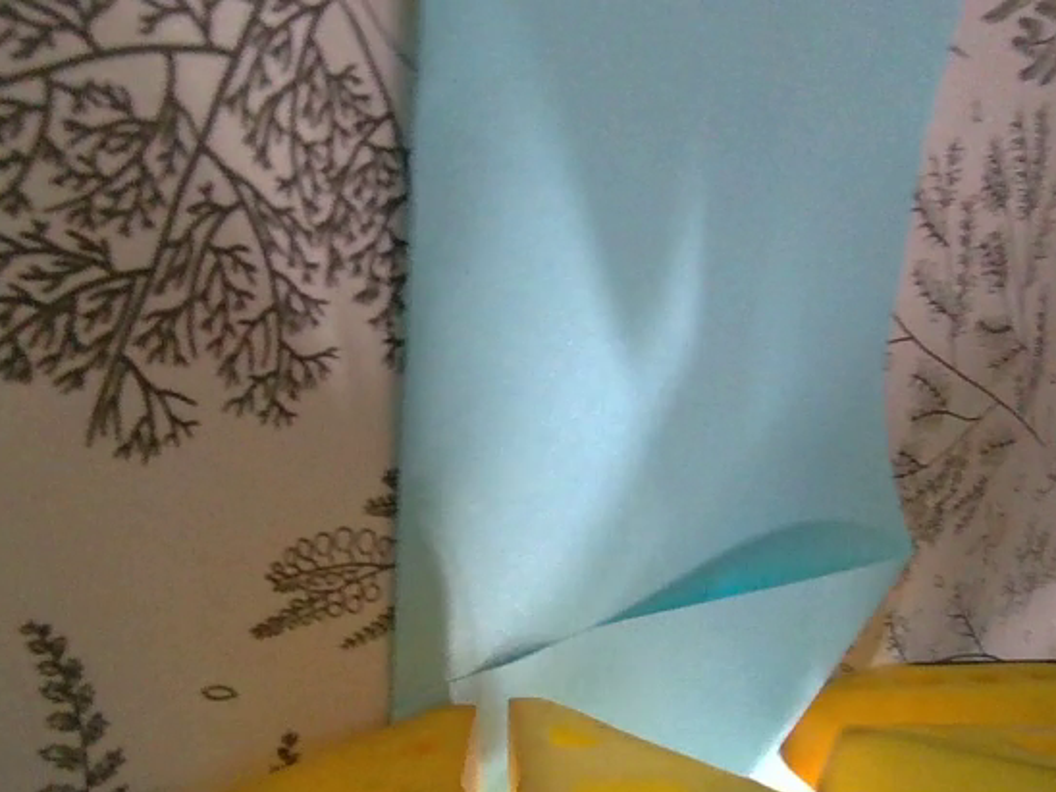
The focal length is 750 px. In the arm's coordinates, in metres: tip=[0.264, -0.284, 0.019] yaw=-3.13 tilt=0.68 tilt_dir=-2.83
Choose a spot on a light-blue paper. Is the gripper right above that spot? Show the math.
Light-blue paper: at (654, 538)
Spot straight below the gripper: (482, 730)
Offset right in the image ≈ 0.029 m
Offset up in the image ≈ 0.020 m
Image right, in the arm's axes = (cos(yaw), sin(yaw)) = (cos(-3.13), sin(-3.13)) = (-1.000, -0.012)
Image up, in the arm's axes = (-sin(yaw), cos(yaw)) = (0.012, -1.000)
Move = offset right × image right + offset up × image up = 0.029 × (-1.000, -0.012) + 0.020 × (0.012, -1.000) = (-0.029, -0.020) m
Goal = tip + move = (0.264, -0.284) + (-0.029, -0.020) = (0.235, -0.304) m
Length of the move = √((-0.029)² + (-0.020)²) = 0.035 m
Lined up (within 0.02 m)? 0.035 ≥ 0.02, so no
